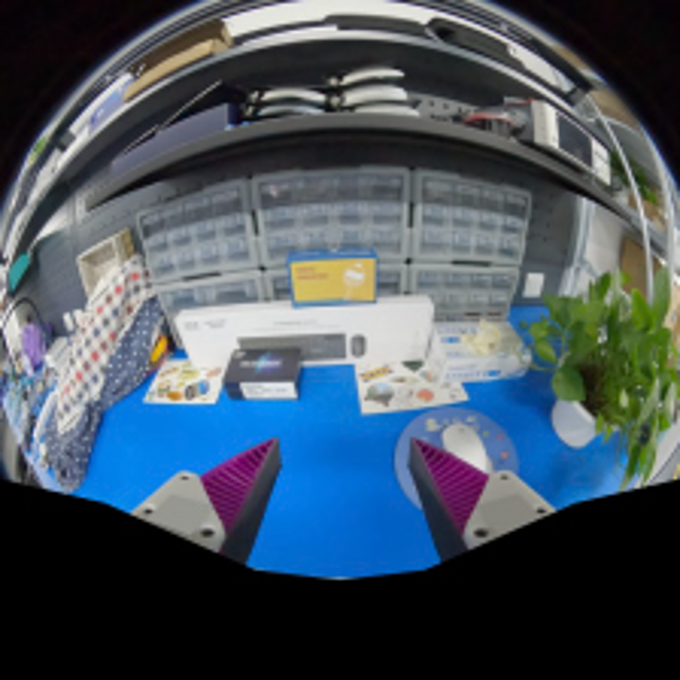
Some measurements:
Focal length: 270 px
**How far does the spot at pixel (235, 396) lie from the point of view of this shot?
A: 47.8 cm B: 32.1 cm C: 21.6 cm D: 71.2 cm**
A

**How far does the spot at pixel (326, 195) lie from the point of view of this shot?
A: 22.5 cm B: 12.2 cm C: 41.5 cm**
C

**How far does the spot at pixel (168, 414) lie from the point of view of this shot?
A: 68.4 cm B: 44.9 cm C: 29.4 cm D: 19.3 cm**
B

